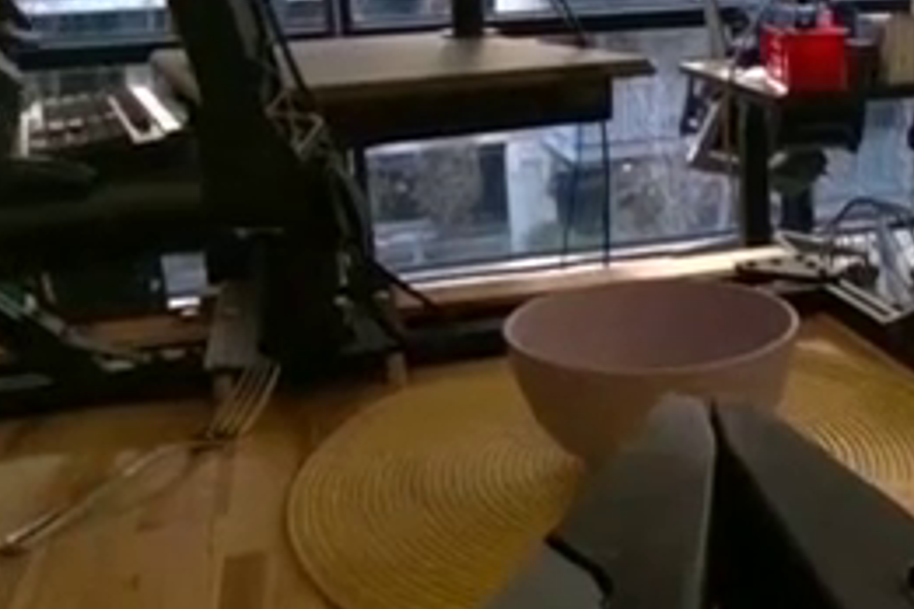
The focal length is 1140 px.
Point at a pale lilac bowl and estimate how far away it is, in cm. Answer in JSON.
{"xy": [597, 383], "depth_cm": 52.2}
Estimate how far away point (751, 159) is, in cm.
269.1
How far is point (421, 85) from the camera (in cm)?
114.2
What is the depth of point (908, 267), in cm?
348.1
